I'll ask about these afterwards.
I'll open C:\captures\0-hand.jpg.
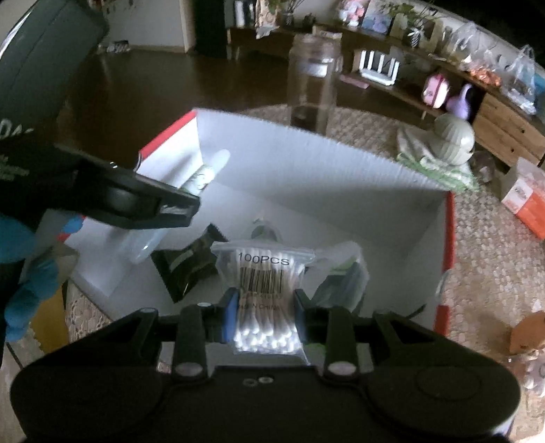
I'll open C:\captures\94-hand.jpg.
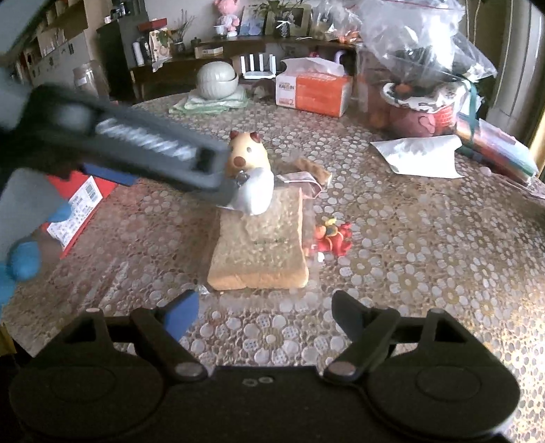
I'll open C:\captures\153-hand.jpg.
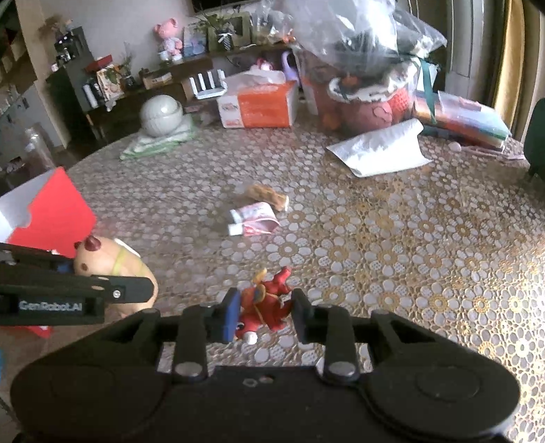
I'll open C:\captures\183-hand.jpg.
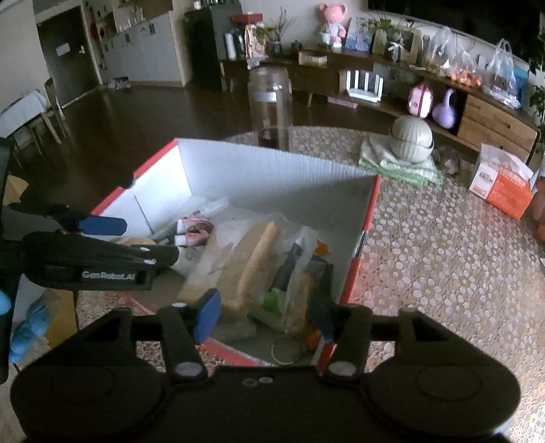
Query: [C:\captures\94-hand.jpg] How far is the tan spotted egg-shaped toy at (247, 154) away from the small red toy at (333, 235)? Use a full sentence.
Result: A straight line from the tan spotted egg-shaped toy at (247, 154) to the small red toy at (333, 235) would be 11.3 cm long.
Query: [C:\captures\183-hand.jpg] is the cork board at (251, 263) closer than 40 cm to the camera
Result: yes
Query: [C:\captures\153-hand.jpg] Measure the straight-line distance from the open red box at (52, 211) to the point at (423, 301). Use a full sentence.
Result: Going straight from the open red box at (52, 211) to the point at (423, 301) covers 43.0 cm.
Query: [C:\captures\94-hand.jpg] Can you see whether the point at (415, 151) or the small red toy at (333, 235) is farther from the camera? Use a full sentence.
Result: From the camera's viewpoint, the farther of the point at (415, 151) and the small red toy at (333, 235) is the point at (415, 151).
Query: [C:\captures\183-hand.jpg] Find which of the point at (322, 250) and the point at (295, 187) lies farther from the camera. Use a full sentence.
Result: Of the two, the point at (322, 250) and the point at (295, 187), the farther is the point at (295, 187).
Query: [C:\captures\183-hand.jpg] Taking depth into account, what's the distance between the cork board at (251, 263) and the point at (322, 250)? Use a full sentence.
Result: The real-world distance between the cork board at (251, 263) and the point at (322, 250) is approximately 8.0 cm.
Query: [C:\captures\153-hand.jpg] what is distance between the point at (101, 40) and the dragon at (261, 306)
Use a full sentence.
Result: Taking depth into account, the point at (101, 40) and the dragon at (261, 306) are 280.0 cm apart.
